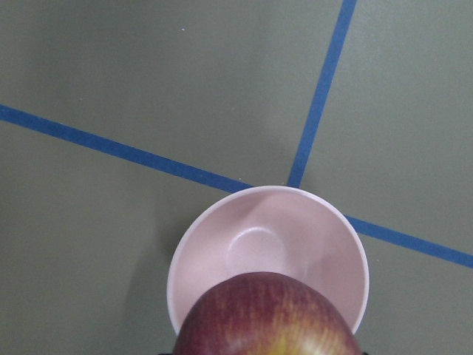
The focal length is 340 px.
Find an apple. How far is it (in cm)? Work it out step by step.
Pixel: (256, 313)
Endpoints: (188, 313), (339, 313)
Size in pixels = 339 - 188 = 151 px
Real size ~ 6.9 cm
Distance = focal length * real size / size in pixels = 340 * 6.9 / 151 = 15.5 cm
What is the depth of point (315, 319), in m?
0.143
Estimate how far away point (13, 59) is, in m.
0.235
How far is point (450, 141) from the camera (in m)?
0.269
